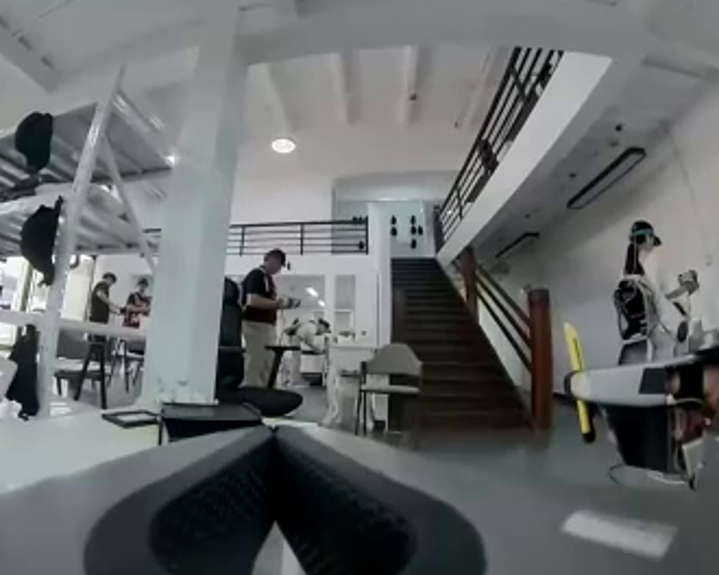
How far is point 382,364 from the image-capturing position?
9.560 feet

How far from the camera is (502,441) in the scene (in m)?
2.73

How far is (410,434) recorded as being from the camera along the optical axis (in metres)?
2.85

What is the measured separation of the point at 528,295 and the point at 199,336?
317.4 centimetres

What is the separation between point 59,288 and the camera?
71.3 cm

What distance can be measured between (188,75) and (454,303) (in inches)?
194.04

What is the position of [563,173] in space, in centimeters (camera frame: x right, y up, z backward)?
(233.9, 123.5, -347.5)

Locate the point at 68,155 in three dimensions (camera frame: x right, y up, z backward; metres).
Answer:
(-1.348, 0.634, -1.096)

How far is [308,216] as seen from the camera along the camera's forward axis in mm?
7204

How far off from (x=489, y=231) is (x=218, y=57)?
438.2cm

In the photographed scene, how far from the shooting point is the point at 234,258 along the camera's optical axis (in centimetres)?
711.6

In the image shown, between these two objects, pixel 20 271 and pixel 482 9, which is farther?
pixel 20 271

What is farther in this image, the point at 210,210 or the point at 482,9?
the point at 482,9

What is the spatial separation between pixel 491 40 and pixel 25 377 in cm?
260.2

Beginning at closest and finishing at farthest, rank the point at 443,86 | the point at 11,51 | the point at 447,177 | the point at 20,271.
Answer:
the point at 11,51
the point at 20,271
the point at 443,86
the point at 447,177

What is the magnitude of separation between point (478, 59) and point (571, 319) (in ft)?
16.21

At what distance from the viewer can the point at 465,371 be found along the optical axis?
13.133 ft

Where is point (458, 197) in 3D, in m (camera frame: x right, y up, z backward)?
(1.940, 1.708, -6.286)

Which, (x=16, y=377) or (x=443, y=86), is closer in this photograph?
(x=16, y=377)

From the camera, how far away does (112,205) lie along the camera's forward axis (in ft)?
3.13

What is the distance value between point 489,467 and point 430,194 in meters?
6.34

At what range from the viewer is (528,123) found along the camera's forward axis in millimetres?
2954

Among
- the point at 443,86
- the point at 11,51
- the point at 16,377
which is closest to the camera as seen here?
the point at 16,377
